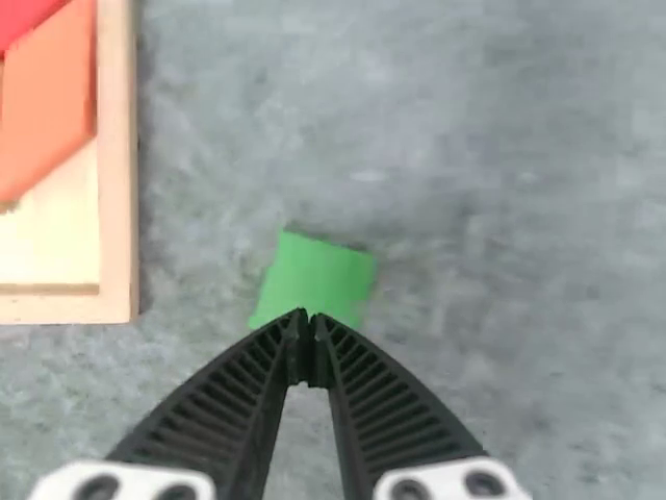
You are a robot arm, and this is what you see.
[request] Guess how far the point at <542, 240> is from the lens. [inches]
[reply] 7.0 in.
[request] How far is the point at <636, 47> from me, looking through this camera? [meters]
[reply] 0.177 m.
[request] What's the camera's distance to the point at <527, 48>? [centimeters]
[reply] 17.3 cm.
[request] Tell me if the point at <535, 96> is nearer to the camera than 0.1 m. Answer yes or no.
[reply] No.
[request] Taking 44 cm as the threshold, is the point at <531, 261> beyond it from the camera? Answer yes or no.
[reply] No.
